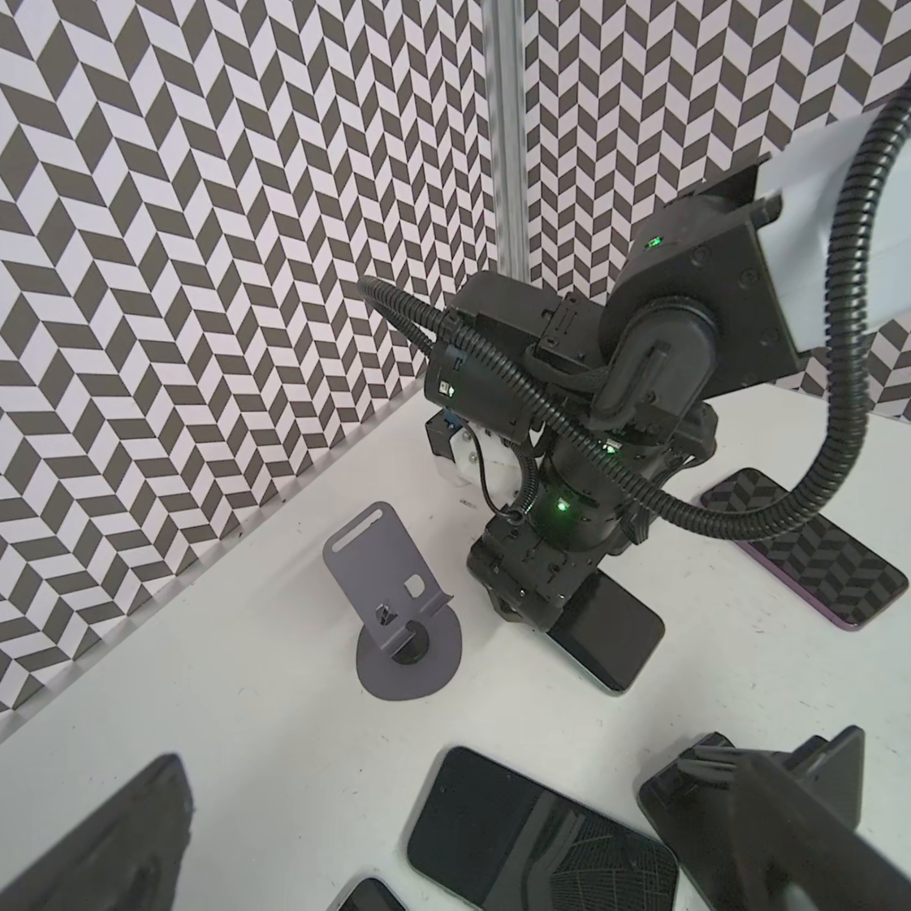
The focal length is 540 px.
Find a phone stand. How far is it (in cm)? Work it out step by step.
Position in the image: (420, 655)
Endpoints: (367, 508), (422, 696)
Apparent span = sqrt((422 - 367)^2 + (696 - 508)^2) = 196 px
Actual span ≈ 14.0 cm
Distance from the camera = focal length * actual span / apparent span = 540 * 14.0 / 196 = 38.6 cm
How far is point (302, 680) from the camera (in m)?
0.42
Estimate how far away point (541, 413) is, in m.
0.25
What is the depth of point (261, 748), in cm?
38.6
